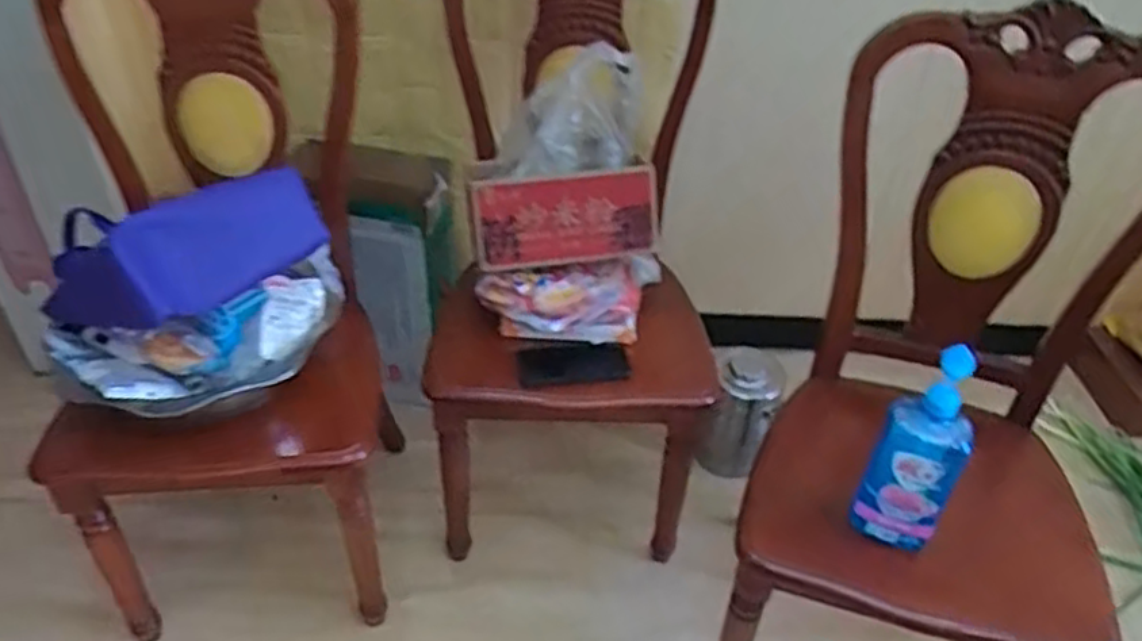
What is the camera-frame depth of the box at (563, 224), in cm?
126.4
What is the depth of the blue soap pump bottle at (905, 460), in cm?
96.8
